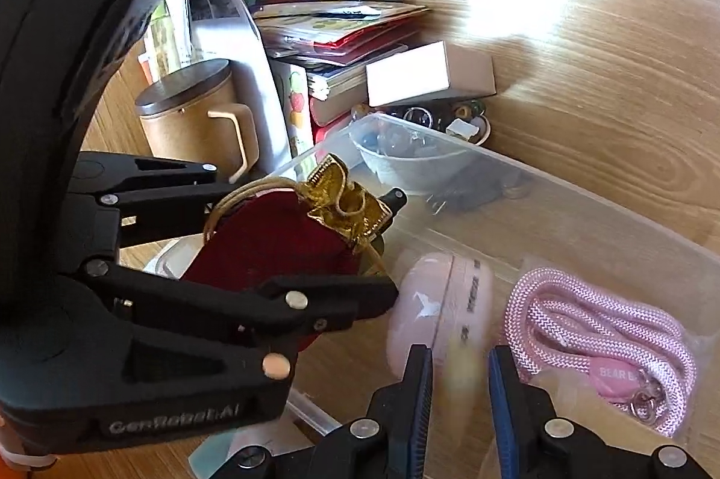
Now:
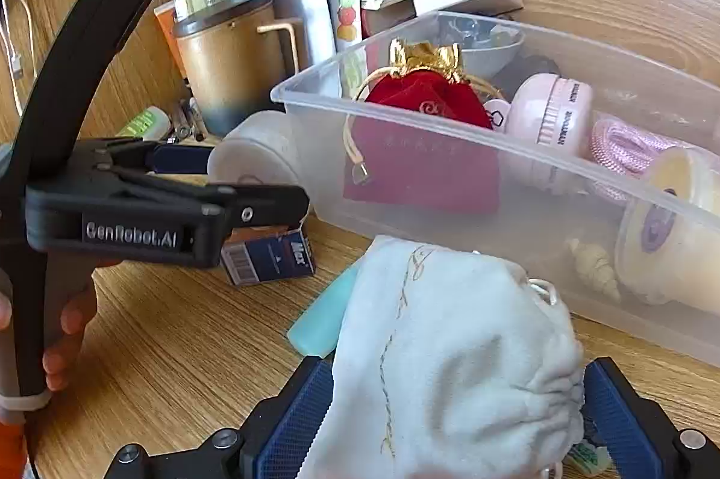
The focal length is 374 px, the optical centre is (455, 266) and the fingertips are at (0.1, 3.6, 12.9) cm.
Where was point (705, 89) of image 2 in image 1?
[672, 244]
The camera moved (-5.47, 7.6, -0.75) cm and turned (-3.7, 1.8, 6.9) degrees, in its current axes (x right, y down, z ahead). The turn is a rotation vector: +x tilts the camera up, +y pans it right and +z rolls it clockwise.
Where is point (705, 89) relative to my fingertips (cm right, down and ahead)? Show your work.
In image 1: (672, 244)
Lens distortion: too large to triangulate
Estimated depth ≈ 17.8 cm
Right of the camera ≈ 15.9 cm
Down from the camera ≈ -11.2 cm
Offset = (right, down, depth) - fingertips = (15.9, -11.2, 17.8) - (0.1, 3.6, 12.9) = (15.8, -14.8, 4.9) cm
Would the fingertips close on that exact spot? no
